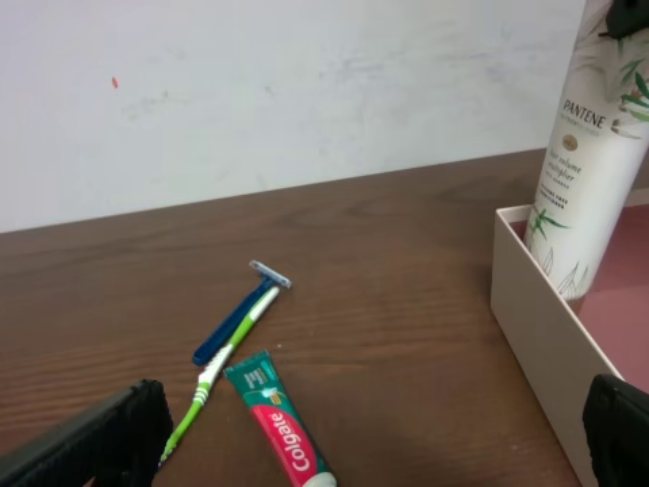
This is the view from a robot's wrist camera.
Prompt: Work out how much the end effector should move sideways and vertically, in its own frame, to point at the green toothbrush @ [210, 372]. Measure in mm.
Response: Move 114 millimetres to the left and 154 millimetres down.

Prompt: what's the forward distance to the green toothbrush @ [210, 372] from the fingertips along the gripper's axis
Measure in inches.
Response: The green toothbrush @ [210, 372]: 7.0 inches.

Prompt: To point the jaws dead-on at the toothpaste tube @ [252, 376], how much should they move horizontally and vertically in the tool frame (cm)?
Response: The sideways and vertical offset from the gripper's axis to the toothpaste tube @ [252, 376] is 8.1 centimetres to the left and 15.1 centimetres down.

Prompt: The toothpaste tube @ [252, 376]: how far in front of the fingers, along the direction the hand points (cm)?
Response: I'd say 16.9 centimetres.

